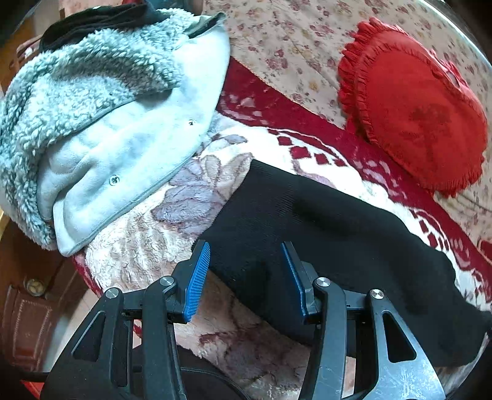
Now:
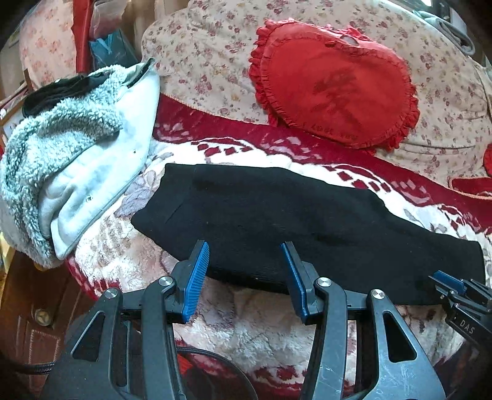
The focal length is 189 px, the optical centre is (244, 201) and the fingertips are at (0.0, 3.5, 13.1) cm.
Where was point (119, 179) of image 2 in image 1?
[164, 159]
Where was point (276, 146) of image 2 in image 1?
[371, 170]
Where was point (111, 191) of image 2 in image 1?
[151, 176]
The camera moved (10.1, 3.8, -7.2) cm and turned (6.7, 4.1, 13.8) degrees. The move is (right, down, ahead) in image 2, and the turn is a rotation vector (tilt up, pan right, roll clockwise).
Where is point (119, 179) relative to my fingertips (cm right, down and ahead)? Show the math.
In image 1: (164, 159)
Lens distortion: too large to triangulate
Depth by eye: about 27.5 cm
Right of the camera: about -21.6 cm
Down from the camera: about -3.7 cm
From the fingertips = (right, down, depth) - fingertips = (-21.6, -3.7, 27.5) - (0.0, 3.5, 13.1) = (-21.6, -7.2, 14.4) cm
Would closing now pinch that exact spot? no
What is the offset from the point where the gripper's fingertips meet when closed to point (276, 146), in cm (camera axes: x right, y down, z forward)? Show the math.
In image 1: (371, 170)
Lens distortion: too large to triangulate
Depth by eye: about 32.1 cm
Right of the camera: about 5.7 cm
Down from the camera: about -9.7 cm
From the fingertips = (right, down, depth) - fingertips = (5.7, -9.7, 32.1) - (0.0, 3.5, 13.1) = (5.7, -13.2, 19.0) cm
Would closing now pinch that exact spot? no
